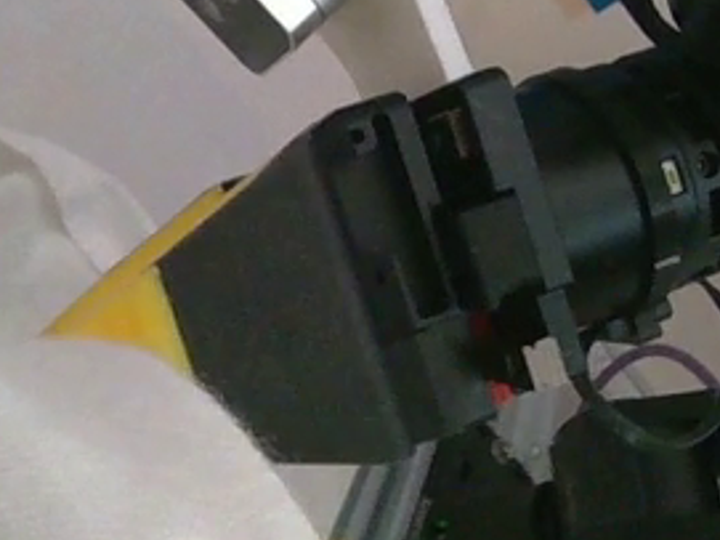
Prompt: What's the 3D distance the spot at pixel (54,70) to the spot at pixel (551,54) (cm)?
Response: 35.3 cm

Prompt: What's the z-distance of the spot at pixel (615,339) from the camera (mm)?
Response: 235 mm

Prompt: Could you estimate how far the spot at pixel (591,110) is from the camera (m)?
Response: 0.226 m

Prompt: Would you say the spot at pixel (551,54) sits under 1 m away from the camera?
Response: yes

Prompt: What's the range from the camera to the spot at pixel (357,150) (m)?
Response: 0.188 m

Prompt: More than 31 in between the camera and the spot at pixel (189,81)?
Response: no

